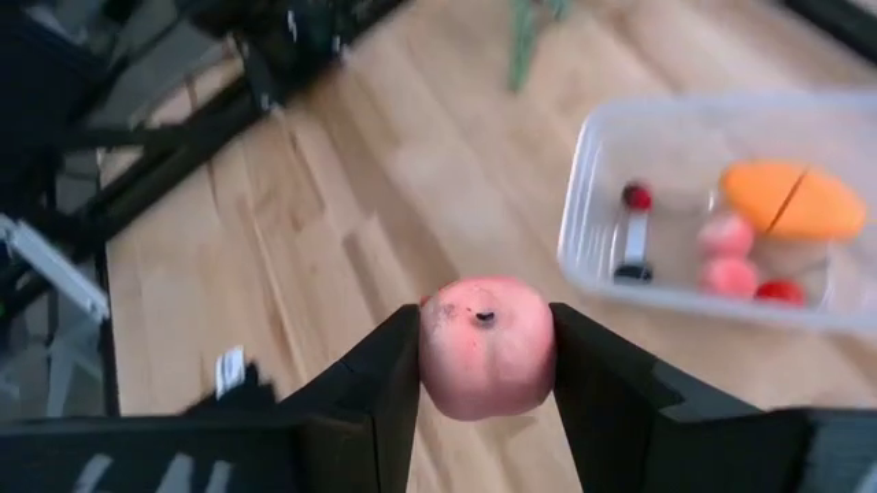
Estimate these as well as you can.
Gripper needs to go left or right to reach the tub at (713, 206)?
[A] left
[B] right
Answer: B
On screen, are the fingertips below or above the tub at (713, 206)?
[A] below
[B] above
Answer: A
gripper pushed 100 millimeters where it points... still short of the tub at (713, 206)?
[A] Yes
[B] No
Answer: A
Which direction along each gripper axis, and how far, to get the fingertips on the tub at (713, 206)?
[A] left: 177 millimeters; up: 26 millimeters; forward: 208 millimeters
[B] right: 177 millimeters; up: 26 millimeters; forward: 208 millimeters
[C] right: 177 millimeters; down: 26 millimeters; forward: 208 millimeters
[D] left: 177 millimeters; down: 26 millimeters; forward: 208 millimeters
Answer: C
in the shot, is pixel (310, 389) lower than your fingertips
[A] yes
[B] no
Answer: A
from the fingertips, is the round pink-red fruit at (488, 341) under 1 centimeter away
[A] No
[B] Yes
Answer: A
